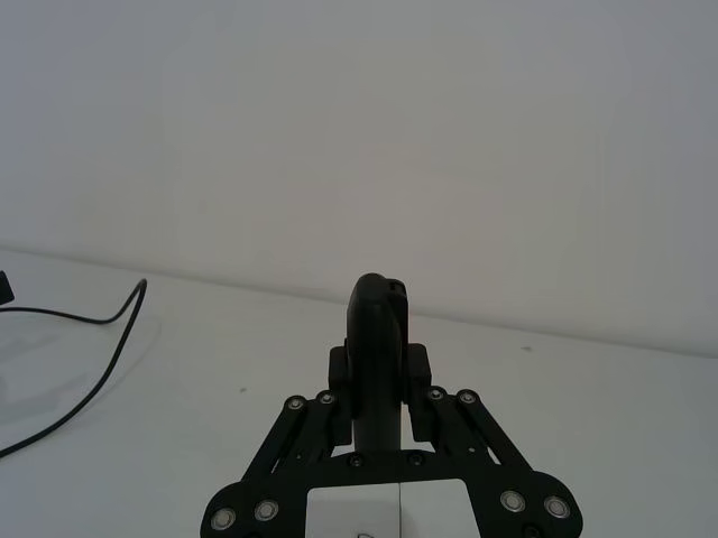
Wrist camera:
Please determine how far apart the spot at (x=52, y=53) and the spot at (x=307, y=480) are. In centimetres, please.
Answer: 59.2 cm
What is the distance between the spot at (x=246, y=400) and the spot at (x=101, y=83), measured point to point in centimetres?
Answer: 40.2 cm
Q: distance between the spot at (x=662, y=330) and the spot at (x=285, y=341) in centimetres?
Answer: 37.6 cm
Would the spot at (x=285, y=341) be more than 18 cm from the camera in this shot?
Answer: yes
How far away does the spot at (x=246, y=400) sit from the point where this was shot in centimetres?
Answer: 34.8 cm
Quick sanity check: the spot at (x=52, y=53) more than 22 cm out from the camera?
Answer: yes
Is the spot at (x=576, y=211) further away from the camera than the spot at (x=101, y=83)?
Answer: no
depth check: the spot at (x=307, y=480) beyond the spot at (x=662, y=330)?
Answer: no
